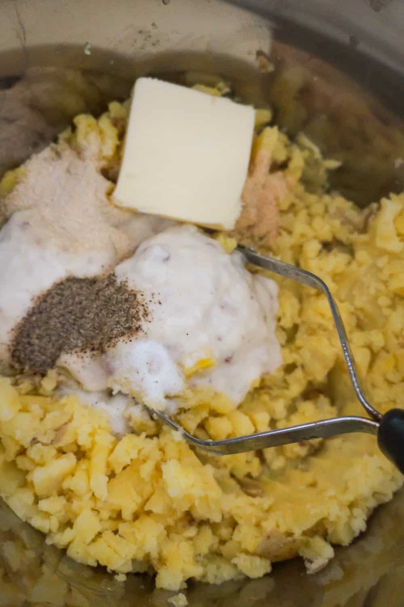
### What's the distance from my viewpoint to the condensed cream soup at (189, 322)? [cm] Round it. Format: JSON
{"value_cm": 33}

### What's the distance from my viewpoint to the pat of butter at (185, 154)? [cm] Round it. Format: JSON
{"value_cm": 35}

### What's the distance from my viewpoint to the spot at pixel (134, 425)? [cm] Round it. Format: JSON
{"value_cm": 32}

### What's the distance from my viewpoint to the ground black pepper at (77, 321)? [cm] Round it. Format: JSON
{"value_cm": 32}

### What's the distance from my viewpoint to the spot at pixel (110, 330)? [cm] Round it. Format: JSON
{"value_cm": 32}

